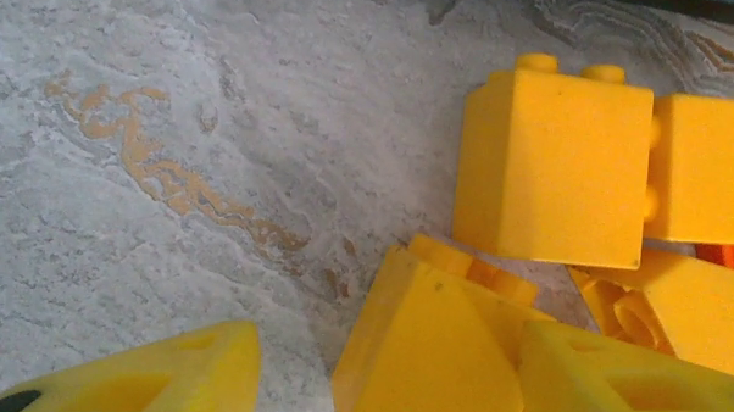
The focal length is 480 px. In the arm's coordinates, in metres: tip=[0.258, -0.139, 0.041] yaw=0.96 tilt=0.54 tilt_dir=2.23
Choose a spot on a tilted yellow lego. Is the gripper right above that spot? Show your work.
Tilted yellow lego: at (424, 374)
Spot straight below the gripper: (387, 346)
Error right in the image ~ 0.007 m
Error up in the image ~ -0.005 m
Image right, in the arm's axes = (cos(yaw), sin(yaw)) = (cos(0.96), sin(0.96)) = (0.574, 0.819)
Image up, in the arm's axes = (-sin(yaw), cos(yaw)) = (-0.819, 0.574)
Move = error right * image right + error up * image up = 0.007 * (0.574, 0.819) + (-0.005) * (-0.819, 0.574) = (0.008, 0.003) m
Goal = tip + move = (0.258, -0.139) + (0.008, 0.003) = (0.266, -0.136) m
Distance to move = sqrt(0.008**2 + 0.003**2) = 0.009 m
Lined up (within 0.02 m)? 0.009 < 0.02, so yes
